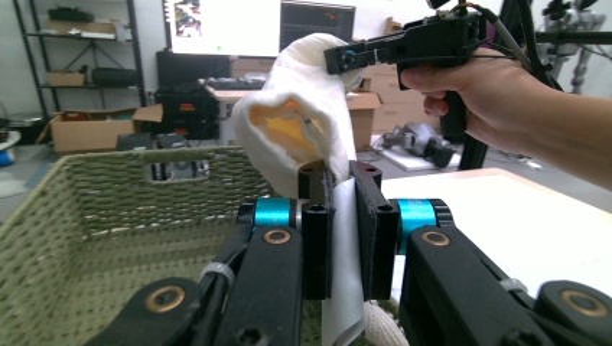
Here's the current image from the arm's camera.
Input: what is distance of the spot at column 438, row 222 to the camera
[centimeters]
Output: That's 8.0 centimeters.
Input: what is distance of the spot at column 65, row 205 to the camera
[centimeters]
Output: 35.3 centimeters or so.
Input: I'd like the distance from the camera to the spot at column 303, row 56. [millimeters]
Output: Maybe 312 millimeters.
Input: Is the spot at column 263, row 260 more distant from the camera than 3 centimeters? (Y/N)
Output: Y
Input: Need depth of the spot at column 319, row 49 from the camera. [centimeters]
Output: Roughly 31.2 centimeters from the viewpoint.
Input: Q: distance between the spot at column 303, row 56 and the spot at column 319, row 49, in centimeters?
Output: Approximately 1.7 centimeters.
